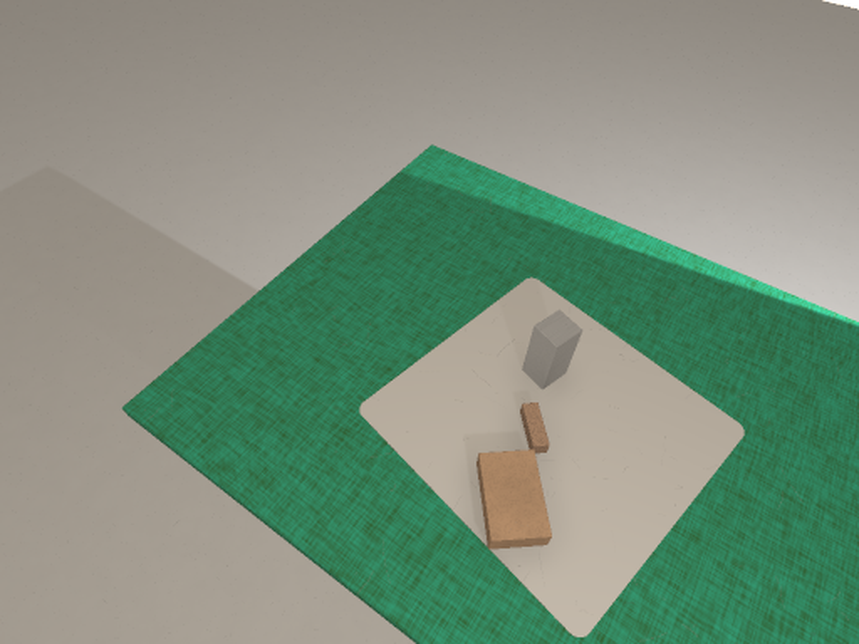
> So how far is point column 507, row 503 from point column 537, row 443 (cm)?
10.0
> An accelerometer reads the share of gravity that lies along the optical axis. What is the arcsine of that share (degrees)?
52
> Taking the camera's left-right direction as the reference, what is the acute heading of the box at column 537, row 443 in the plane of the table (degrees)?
83
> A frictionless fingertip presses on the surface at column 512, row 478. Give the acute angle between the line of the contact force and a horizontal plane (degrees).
90
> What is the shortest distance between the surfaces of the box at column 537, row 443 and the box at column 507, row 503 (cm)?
0.9
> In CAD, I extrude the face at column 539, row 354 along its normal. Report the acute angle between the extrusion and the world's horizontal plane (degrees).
0
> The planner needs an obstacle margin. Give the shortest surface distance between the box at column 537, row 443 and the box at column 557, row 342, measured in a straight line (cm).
3.7
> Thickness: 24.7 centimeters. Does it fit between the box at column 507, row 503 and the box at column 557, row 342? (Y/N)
N
